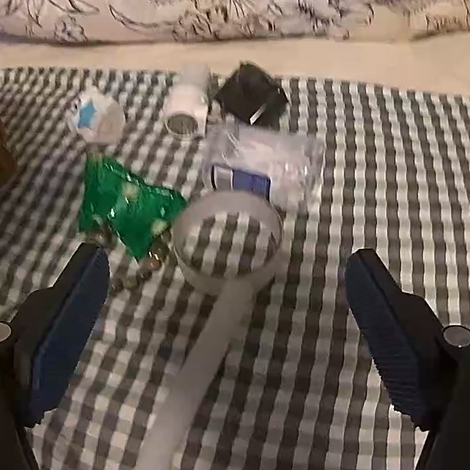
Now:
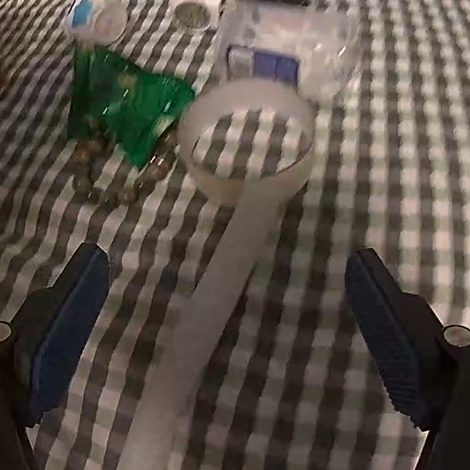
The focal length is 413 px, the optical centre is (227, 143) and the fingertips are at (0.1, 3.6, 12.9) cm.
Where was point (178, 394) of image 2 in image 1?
[175, 429]
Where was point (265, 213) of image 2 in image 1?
[240, 300]
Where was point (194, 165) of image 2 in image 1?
[183, 260]
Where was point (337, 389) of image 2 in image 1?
[292, 432]
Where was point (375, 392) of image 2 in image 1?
[322, 433]
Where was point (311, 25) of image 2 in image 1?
[282, 145]
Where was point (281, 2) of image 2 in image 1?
[259, 115]
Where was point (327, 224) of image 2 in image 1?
[289, 310]
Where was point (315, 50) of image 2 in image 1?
[284, 168]
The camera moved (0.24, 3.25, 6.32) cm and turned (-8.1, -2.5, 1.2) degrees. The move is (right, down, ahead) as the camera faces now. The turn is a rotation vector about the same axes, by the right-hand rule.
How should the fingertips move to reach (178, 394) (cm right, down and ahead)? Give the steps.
In image 1: (175, 429)
Lens distortion: too large to triangulate
Depth: about 16.6 cm
Right of the camera: about -2.3 cm
Down from the camera: about 11.7 cm
Offset = (right, down, depth) - fingertips = (-2.3, 11.7, 16.6) - (0.1, 3.6, 12.9) = (-2.4, 8.1, 3.7) cm
Between the fingers? no
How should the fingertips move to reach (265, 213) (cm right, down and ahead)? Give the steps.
In image 1: (240, 300)
Lens distortion: too large to triangulate
Depth: about 21.5 cm
Right of the camera = (x - centre x) * depth / focal length = (265 - 227) * 21.5 / 413 = 2.0 cm
Down from the camera = (y - centre y) * depth / focal length = (213 - 143) * 21.5 / 413 = 3.6 cm
Offset = (right, down, depth) - fingertips = (2.0, 3.6, 21.5) - (0.1, 3.6, 12.9) = (1.9, 0.0, 8.6) cm
Between the fingers? no
